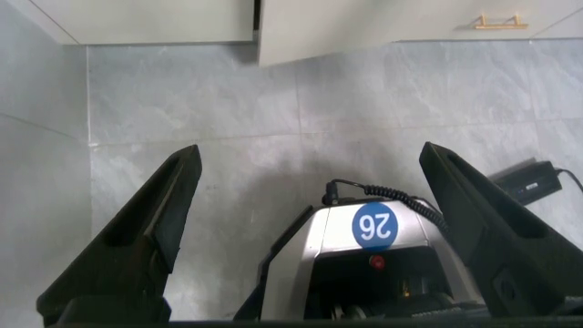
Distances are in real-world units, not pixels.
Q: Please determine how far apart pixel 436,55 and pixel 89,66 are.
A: 1011 millimetres
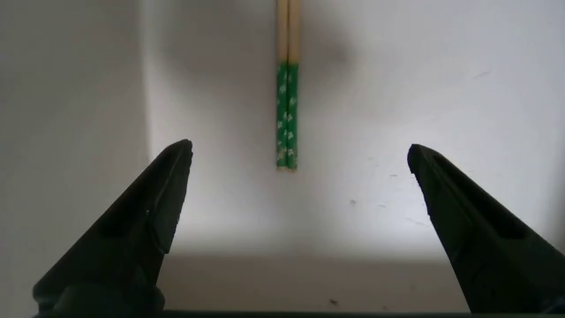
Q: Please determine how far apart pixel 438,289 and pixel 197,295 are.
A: 201 millimetres
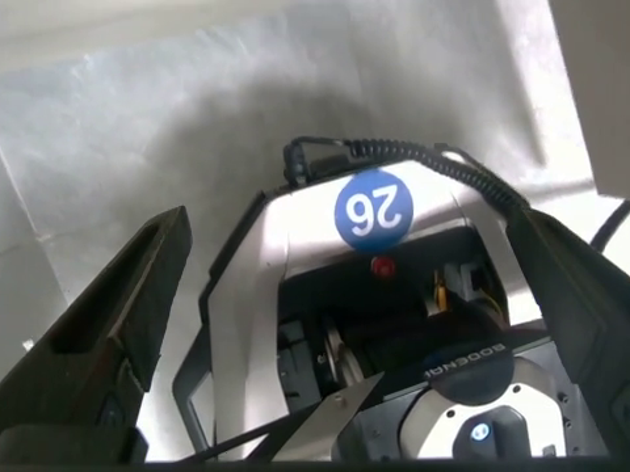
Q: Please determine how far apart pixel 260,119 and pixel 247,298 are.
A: 322 millimetres
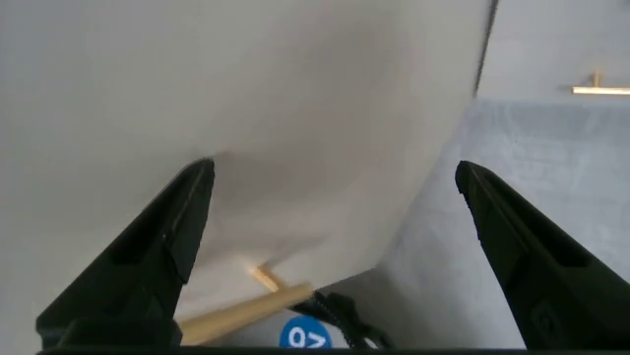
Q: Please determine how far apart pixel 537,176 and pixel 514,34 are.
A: 395 millimetres
